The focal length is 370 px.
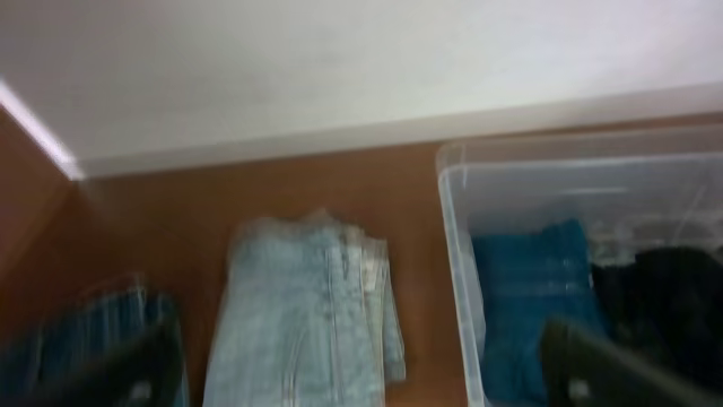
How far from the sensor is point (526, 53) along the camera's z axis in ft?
1.836

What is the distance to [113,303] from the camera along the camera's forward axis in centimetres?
41.7

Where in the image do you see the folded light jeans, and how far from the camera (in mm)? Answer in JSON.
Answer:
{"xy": [311, 305], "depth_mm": 419}

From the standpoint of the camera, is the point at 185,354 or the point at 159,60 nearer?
the point at 185,354

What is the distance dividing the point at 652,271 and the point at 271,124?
1.887 ft

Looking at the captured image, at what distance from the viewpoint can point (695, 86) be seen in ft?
1.980

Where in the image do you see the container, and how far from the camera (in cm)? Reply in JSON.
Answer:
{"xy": [453, 226], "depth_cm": 35.3}

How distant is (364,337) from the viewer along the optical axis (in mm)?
388

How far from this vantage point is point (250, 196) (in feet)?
2.040

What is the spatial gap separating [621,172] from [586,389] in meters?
0.405

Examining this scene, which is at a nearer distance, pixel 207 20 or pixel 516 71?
pixel 207 20

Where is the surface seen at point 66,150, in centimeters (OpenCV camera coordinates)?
(-54.8, -9.9, 67.1)

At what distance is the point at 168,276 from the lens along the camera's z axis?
1.699 feet

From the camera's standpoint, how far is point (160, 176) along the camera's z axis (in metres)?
0.689

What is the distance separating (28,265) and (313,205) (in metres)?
0.451

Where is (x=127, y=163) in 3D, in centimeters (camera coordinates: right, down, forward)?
(-45.1, -7.9, 69.7)

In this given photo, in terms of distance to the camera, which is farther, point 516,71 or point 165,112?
point 165,112

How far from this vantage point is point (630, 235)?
461mm

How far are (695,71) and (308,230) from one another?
26.18 inches
